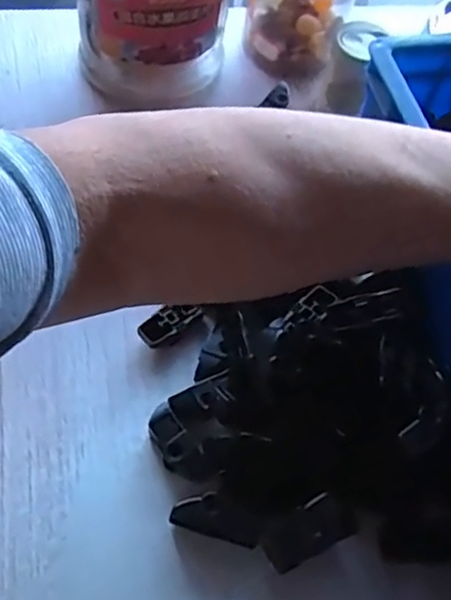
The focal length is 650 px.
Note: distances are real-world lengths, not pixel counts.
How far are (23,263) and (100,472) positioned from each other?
0.631 feet

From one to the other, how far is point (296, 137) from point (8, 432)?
239 mm

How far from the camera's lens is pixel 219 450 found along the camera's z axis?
0.378 meters

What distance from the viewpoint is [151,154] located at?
0.242 m

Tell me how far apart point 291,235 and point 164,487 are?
7.13 inches

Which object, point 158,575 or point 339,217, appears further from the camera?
point 158,575

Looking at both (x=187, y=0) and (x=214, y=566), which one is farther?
(x=187, y=0)

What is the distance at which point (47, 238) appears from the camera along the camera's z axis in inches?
8.85

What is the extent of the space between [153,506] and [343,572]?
0.350 ft

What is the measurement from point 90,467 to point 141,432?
34mm

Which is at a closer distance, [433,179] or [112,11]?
[433,179]

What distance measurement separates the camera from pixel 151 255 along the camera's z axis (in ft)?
0.844

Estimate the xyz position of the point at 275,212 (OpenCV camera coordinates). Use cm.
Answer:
(2.0, -3.5, 25.7)

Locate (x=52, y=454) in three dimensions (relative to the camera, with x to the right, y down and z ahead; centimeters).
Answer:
(-9.8, 8.6, 37.8)

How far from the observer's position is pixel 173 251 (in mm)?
259

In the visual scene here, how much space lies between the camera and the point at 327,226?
26.4cm

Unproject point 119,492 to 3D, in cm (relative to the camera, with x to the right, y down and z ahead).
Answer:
(-5.8, 10.4, 37.1)

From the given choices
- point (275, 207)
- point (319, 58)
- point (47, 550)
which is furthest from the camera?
point (319, 58)

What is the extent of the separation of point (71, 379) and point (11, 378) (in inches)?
1.37

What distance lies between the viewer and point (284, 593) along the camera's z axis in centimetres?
35.8

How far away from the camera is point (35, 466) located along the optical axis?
0.374 m

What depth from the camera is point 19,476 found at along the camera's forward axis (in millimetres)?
370

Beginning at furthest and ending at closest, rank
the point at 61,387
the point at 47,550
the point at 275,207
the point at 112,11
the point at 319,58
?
the point at 319,58
the point at 112,11
the point at 61,387
the point at 47,550
the point at 275,207
